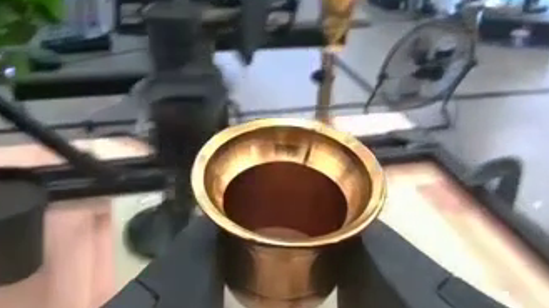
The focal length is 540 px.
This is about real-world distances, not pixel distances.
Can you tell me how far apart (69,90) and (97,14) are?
0.327 m

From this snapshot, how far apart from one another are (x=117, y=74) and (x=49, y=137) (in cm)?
33.9

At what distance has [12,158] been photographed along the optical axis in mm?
794

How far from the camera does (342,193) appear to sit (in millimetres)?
107

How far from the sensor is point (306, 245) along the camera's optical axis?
0.292ft

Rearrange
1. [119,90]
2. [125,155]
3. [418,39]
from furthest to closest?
[418,39] > [119,90] > [125,155]

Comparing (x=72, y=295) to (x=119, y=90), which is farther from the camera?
(x=119, y=90)

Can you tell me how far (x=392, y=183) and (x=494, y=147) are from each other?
225.4cm

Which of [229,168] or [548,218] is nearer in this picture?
[229,168]

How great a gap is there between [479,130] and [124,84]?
2448 millimetres

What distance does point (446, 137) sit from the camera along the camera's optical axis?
9.680 feet

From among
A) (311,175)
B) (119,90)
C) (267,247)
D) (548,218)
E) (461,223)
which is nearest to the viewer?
(267,247)

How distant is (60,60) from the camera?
1.025 m

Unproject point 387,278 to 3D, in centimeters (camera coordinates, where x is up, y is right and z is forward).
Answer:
(-1.7, 1.5, 7.7)

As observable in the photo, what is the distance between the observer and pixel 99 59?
41.70 inches

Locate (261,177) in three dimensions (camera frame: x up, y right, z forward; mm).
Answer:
(-5, -3, 112)

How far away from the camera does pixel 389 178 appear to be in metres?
0.833

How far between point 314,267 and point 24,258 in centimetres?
56.8

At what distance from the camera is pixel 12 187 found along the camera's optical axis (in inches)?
23.62

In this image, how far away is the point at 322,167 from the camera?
110 mm

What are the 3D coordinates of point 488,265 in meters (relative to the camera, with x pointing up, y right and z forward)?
(-0.132, 0.251, 0.667)

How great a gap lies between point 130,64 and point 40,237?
531 millimetres

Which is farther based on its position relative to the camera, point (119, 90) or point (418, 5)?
point (418, 5)
